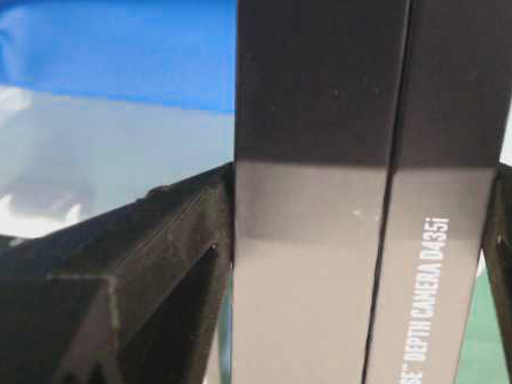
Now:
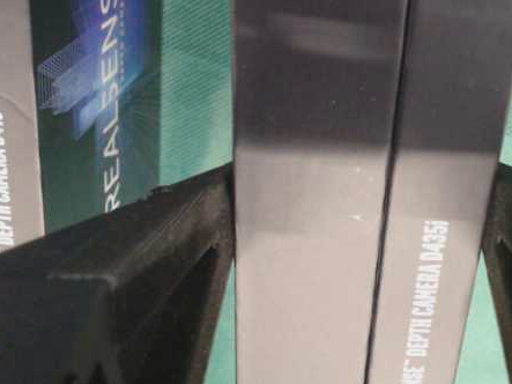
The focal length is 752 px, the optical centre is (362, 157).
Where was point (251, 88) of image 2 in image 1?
moved
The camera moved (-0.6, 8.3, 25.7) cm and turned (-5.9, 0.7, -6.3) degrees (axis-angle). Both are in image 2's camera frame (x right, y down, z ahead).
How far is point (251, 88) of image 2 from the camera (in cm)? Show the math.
In image 1: it moved, so can't triangulate
Depth ≈ 12.6 cm
